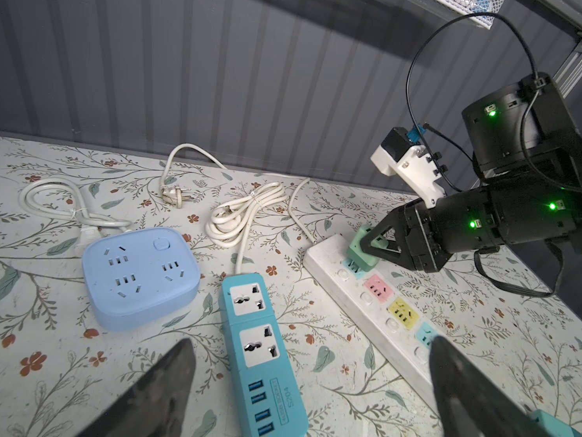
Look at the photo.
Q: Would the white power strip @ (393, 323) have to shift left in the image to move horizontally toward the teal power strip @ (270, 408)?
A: Yes.
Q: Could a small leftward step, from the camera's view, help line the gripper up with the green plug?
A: No.
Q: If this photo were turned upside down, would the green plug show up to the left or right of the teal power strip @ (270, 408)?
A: Left.
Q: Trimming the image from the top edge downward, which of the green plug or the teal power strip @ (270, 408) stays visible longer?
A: The teal power strip.
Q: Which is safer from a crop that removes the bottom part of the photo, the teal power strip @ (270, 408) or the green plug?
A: The green plug.
